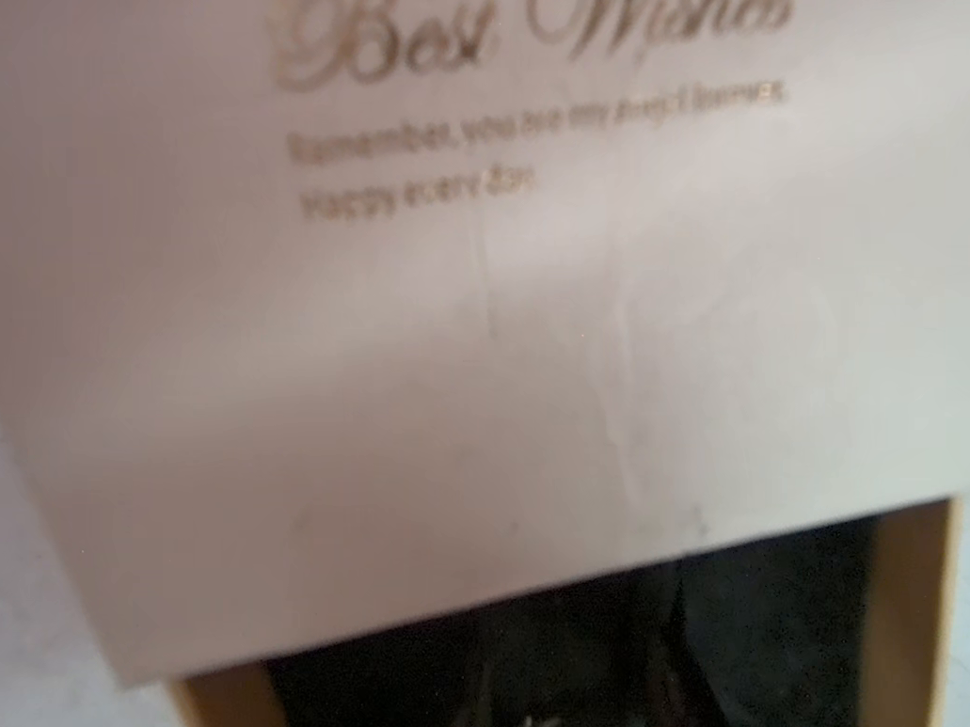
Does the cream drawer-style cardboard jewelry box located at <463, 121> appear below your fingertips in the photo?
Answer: No.
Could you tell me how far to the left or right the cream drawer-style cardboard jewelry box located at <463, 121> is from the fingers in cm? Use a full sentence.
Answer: To be in line with the cream drawer-style cardboard jewelry box located at <463, 121>, the fingertips should slide 0.8 cm to the left.
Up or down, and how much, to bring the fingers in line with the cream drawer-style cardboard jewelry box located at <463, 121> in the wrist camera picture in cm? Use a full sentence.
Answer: Viewed through the wrist-mounted camera, the cream drawer-style cardboard jewelry box located at <463, 121> is displaced vertically from the gripper's boresight by 7.7 cm up.
